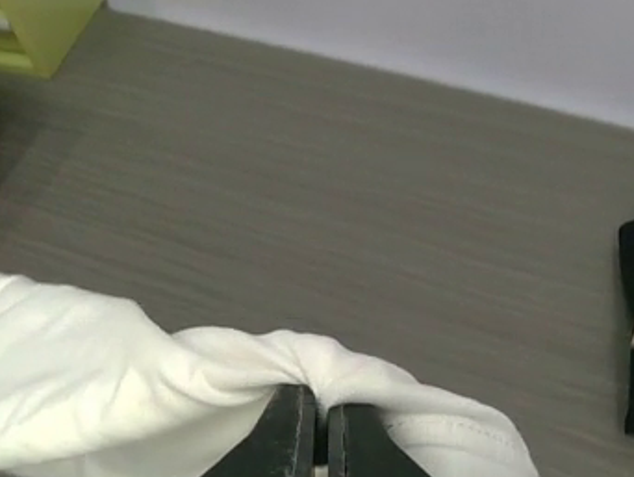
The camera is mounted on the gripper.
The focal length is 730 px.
I want the one farther from the camera, the spot at (545, 160) or the spot at (403, 353). The spot at (545, 160)
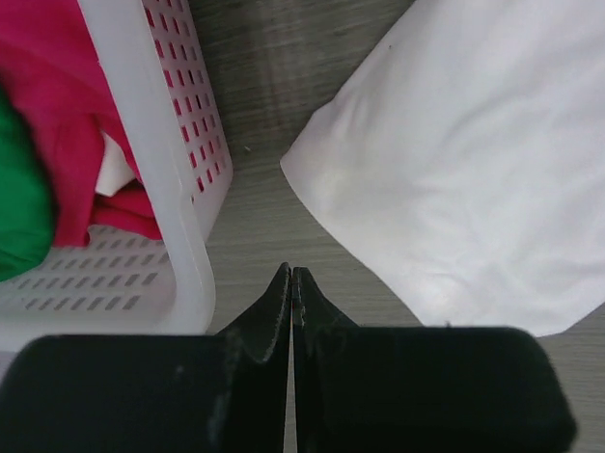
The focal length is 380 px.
I want the one farther from the camera, the spot at (109, 18) or the spot at (12, 266). The spot at (12, 266)
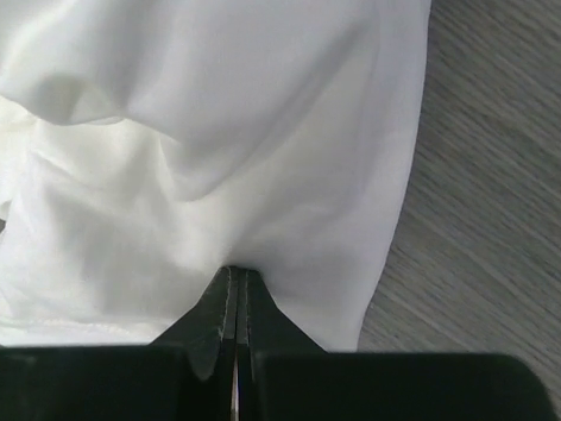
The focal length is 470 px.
I want the one farther from the camera, the spot at (417, 218) or the spot at (377, 108). The spot at (417, 218)
